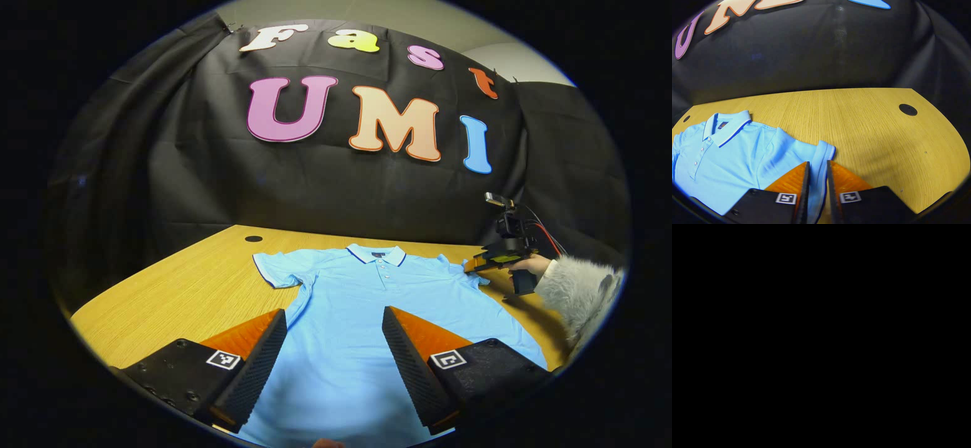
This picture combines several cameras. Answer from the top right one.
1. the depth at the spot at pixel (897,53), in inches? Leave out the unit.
11.6
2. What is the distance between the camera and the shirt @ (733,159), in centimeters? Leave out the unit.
14.6
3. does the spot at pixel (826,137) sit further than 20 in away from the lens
No.
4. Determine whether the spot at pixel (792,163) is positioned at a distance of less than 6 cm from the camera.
No.
